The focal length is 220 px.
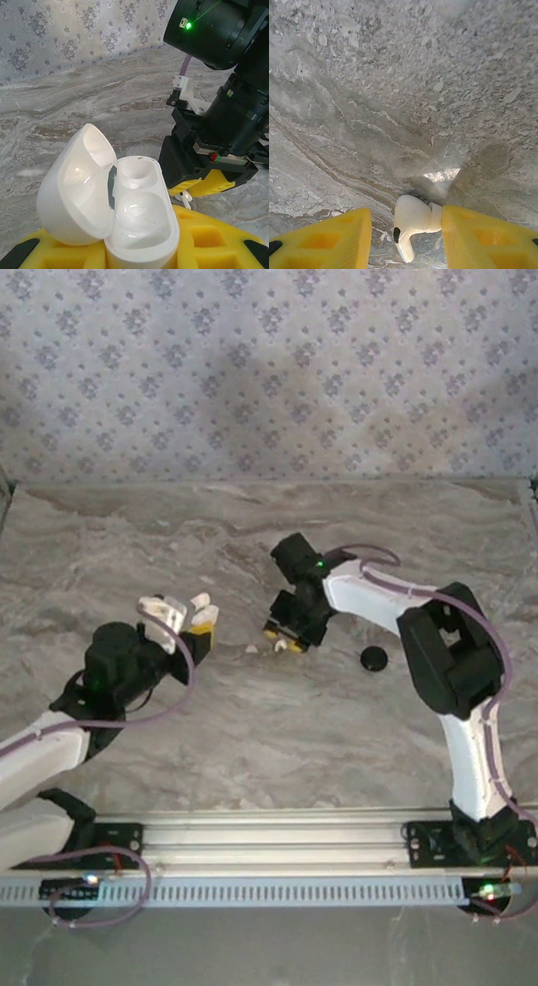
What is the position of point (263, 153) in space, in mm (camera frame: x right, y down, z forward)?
(125, 18, 211)

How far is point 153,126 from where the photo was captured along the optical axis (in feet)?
1.27

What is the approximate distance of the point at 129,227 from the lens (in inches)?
2.56

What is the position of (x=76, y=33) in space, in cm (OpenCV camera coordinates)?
(-13.6, -23.5, 50.7)

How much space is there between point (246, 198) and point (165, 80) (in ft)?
1.02

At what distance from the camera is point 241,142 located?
0.19m

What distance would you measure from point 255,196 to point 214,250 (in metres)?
0.28

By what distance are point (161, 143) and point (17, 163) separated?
217mm

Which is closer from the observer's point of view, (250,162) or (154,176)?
(154,176)

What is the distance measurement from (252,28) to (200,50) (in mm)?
38

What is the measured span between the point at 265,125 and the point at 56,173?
17.2cm

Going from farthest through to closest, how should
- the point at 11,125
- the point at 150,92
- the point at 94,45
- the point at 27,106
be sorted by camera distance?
the point at 94,45
the point at 150,92
the point at 27,106
the point at 11,125

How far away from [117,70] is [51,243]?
1.648 ft

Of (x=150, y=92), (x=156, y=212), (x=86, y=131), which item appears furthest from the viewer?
(x=150, y=92)

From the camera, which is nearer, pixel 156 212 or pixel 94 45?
pixel 156 212

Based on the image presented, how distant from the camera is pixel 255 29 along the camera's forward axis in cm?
15.6

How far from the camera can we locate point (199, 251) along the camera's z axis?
61mm

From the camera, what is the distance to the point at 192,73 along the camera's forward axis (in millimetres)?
546

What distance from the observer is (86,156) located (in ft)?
0.26

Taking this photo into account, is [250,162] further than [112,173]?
Yes

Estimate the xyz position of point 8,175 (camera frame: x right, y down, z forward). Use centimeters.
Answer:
(-16.9, 5.5, 29.1)

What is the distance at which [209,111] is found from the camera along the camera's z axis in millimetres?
204

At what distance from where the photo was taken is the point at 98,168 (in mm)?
80
